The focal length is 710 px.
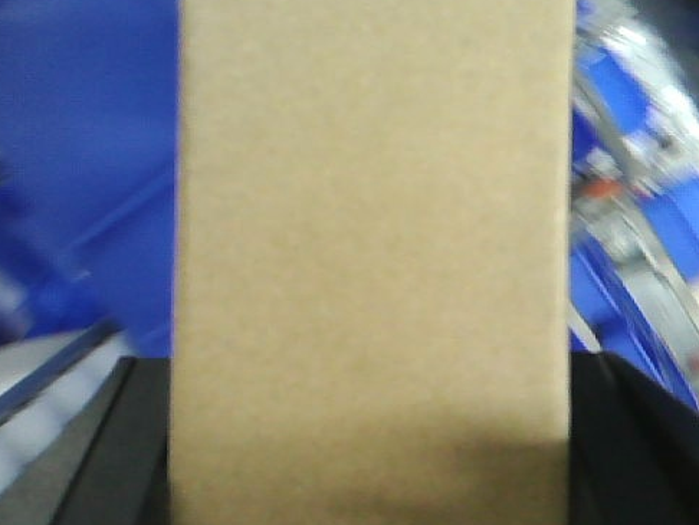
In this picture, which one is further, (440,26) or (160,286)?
(160,286)

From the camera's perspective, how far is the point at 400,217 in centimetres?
8.5

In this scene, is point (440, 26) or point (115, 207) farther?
point (115, 207)

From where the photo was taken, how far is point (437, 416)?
0.089 meters

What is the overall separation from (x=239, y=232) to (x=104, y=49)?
313mm

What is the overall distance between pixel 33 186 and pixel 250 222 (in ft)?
1.116

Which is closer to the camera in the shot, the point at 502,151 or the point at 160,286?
the point at 502,151

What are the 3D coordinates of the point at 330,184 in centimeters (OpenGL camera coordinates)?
(-0.2, 0.9, -8.5)

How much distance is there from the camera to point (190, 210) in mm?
86

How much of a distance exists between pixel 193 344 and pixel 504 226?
0.040 meters

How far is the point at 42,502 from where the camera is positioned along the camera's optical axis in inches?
2.92

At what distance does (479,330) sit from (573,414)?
0.016 metres

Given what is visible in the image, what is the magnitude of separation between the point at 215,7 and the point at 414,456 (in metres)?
0.060

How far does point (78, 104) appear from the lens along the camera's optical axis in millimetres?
369

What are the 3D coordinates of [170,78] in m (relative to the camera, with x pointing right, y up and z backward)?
(-0.091, 0.094, -0.357)

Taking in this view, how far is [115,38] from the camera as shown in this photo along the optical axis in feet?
1.166

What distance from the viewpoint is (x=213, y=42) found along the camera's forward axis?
0.085 m

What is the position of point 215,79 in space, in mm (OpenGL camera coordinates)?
(-16, 22, -85)

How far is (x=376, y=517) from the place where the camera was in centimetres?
8.9

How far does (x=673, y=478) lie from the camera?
0.260 feet
